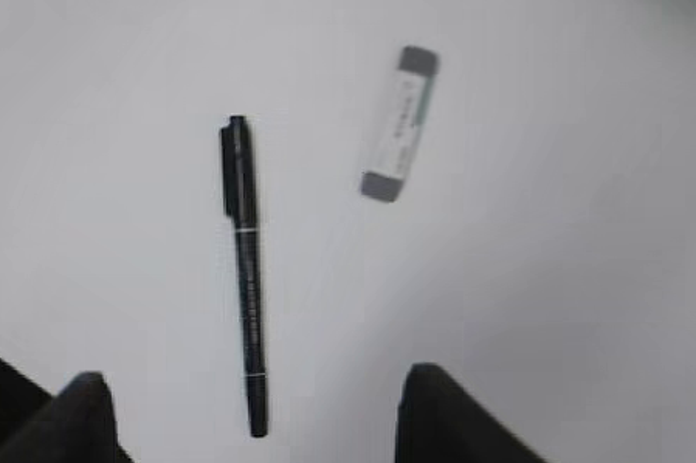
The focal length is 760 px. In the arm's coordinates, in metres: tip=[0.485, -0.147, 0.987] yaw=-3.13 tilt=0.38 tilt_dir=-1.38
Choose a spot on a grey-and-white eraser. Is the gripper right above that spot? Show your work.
Grey-and-white eraser: at (383, 180)
Where the gripper would land: (287, 305)
Gap right in the picture: about 0.040 m
Gap up in the picture: about 0.053 m
Picture right, in the arm's axes = (cos(yaw), sin(yaw)) = (cos(-3.13), sin(-3.13)) = (-1.000, -0.012)
Picture up, in the arm's axes = (-sin(yaw), cos(yaw)) = (0.012, -1.000)
Move = gap right * picture right + gap up * picture up = 0.040 * (-1.000, -0.012) + 0.053 * (0.012, -1.000) = (-0.039, -0.053) m
Goal = tip + move = (0.485, -0.147) + (-0.039, -0.053) = (0.446, -0.200) m
Length of the move = sqrt((-0.039)^2 + (-0.053)^2) = 0.066 m
Lined up (within 0.02 m)? 0.066 >= 0.02, so no
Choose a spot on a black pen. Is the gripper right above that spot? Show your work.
Black pen: at (236, 138)
Where the gripper would land: (287, 305)
Gap right in the picture: about -0.020 m
Gap up in the picture: about 0.070 m
Picture right, in the arm's axes = (cos(yaw), sin(yaw)) = (cos(-3.13), sin(-3.13)) = (-1.000, -0.012)
Picture up, in the arm's axes = (-sin(yaw), cos(yaw)) = (0.012, -1.000)
Move = gap right * picture right + gap up * picture up = -0.020 * (-1.000, -0.012) + 0.070 * (0.012, -1.000) = (0.021, -0.070) m
Goal = tip + move = (0.485, -0.147) + (0.021, -0.070) = (0.506, -0.217) m
Length of the move = sqrt(0.021^2 + (-0.070)^2) = 0.073 m
Lined up (within 0.02 m)? 0.073 >= 0.02, so no
